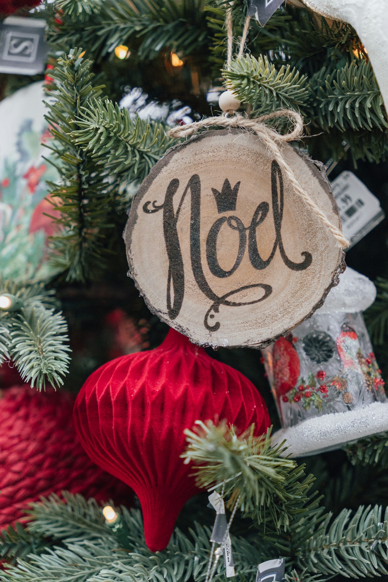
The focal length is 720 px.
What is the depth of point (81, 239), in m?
0.378
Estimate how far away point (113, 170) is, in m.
0.373
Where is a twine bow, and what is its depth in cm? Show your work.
Location: (272, 145)
Endpoints: (218, 116), (347, 239)
Size in pixels = √((347 − 218)² + (239 − 116)²) = 178 px
True size ≈ 7.7 cm
Distance from the camera = focal length × true size / size in pixels = 720 × 7.7 / 178 = 31.1 cm
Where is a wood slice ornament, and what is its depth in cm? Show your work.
Location: (232, 240)
Endpoints: (166, 155), (298, 322)
Size in pixels = √((298 − 166)² + (322 − 155)²) = 213 px
True size ≈ 9.4 cm
Distance from the camera = focal length × true size / size in pixels = 720 × 9.4 / 213 = 31.8 cm
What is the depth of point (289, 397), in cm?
35.3
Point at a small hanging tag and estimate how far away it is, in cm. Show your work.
Location: (221, 532)
Endpoints: (214, 491), (230, 577)
Size in pixels = √((230 − 214)² + (577 − 491)²) = 87 px
True size ≈ 3.7 cm
Distance from the camera = focal length × true size / size in pixels = 720 × 3.7 / 87 = 30.6 cm
